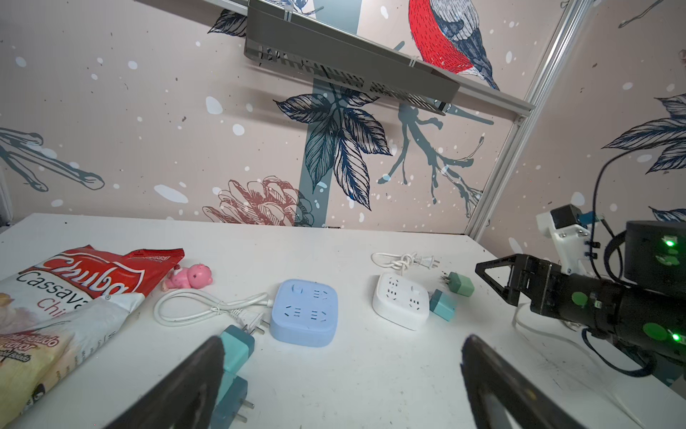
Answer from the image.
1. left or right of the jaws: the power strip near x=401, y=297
right
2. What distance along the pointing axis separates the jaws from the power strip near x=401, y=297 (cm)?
26.2 centimeters
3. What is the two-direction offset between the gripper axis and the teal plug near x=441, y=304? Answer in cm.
right: 19.4 centimeters, down: 26.8 centimeters
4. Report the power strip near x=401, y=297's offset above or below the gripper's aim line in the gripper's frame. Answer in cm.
down: 24.3 centimeters
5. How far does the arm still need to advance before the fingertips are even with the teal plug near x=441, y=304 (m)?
0.268 meters
